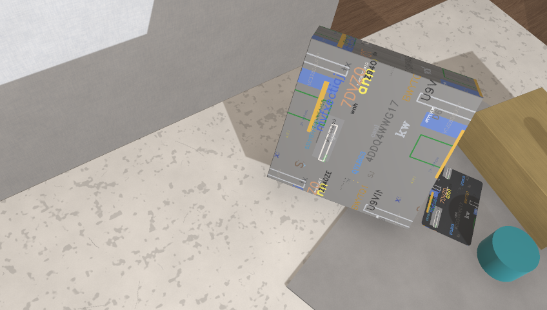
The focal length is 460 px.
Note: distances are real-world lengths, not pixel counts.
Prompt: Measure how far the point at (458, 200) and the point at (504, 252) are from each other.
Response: 77 mm

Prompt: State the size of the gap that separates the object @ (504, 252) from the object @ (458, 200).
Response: 8 mm

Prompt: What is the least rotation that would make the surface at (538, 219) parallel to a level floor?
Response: 90°

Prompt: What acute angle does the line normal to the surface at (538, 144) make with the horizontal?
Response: 90°

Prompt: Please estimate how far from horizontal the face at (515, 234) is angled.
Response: 0°

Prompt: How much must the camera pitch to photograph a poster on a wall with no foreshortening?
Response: 56°

